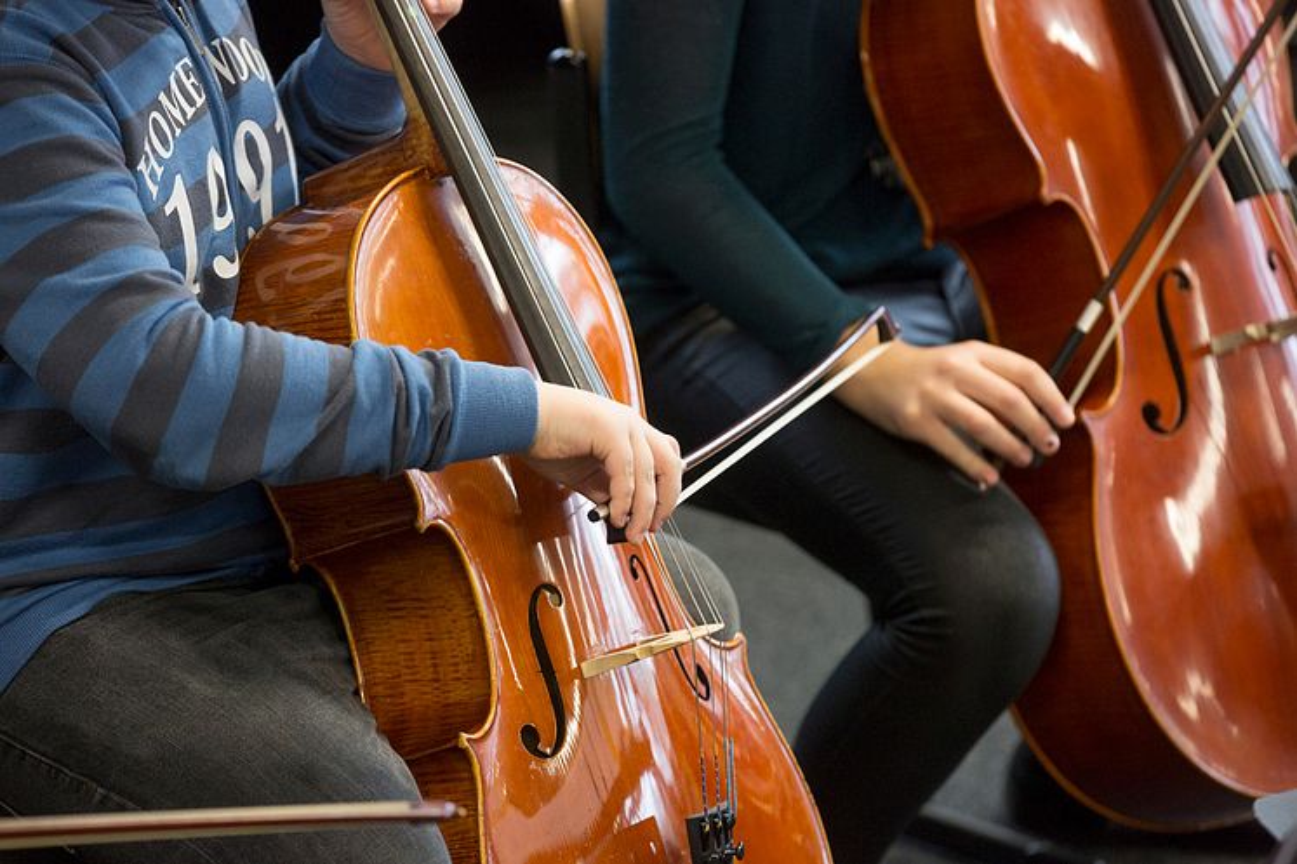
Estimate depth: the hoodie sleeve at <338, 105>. 6.1 feet
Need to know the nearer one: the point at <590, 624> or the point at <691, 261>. The point at <590, 624>
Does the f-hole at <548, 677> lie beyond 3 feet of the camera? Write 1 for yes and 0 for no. 1
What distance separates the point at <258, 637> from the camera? 5.2 feet
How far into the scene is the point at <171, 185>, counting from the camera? 5.2 feet
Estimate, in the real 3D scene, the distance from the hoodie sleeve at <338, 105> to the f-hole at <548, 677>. 1.8 feet
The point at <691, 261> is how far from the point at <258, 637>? 2.0 feet
